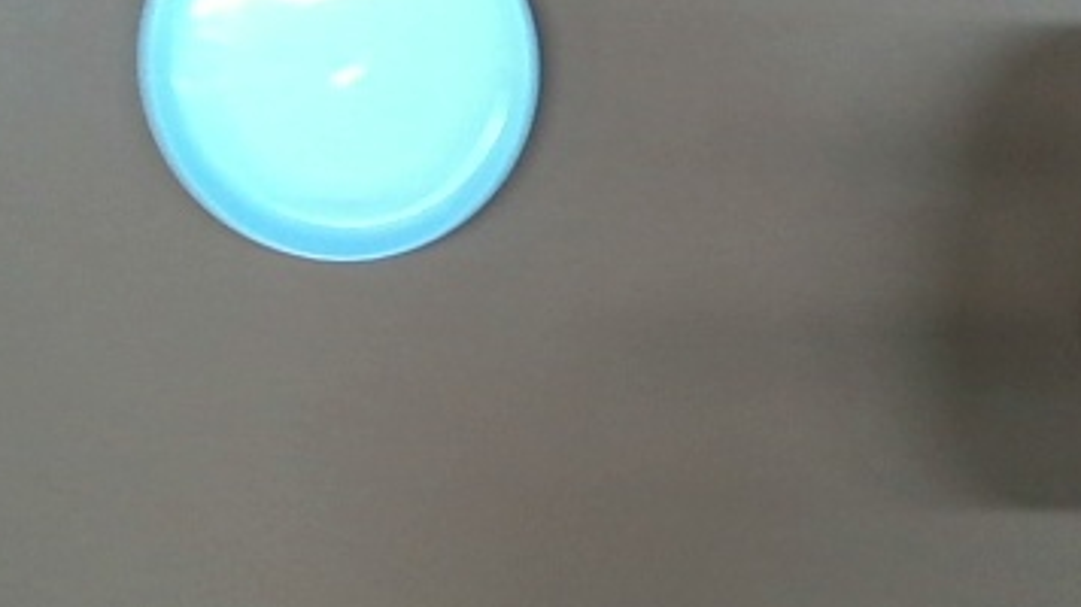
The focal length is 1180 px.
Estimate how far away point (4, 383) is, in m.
0.60
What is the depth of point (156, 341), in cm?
59.7
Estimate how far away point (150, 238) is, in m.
0.59
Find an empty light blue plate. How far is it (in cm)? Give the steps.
Pixel: (341, 65)
Edge pixels: (138, 63), (542, 63)
Apparent size = 542 - 138 = 404 px
Actual size ≈ 19.1 cm
Depth = focal length * actual size / apparent size = 1180 * 19.1 / 404 = 55.8 cm
